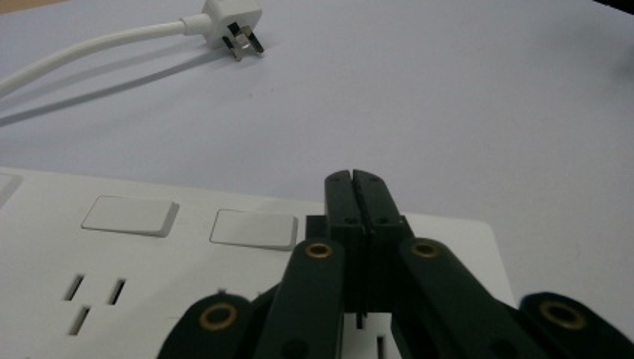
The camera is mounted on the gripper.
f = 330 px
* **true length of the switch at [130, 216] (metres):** 0.030
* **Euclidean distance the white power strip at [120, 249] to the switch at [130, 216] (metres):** 0.012
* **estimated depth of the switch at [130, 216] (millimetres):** 113
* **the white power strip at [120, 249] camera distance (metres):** 0.106
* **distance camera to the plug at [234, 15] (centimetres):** 20.2
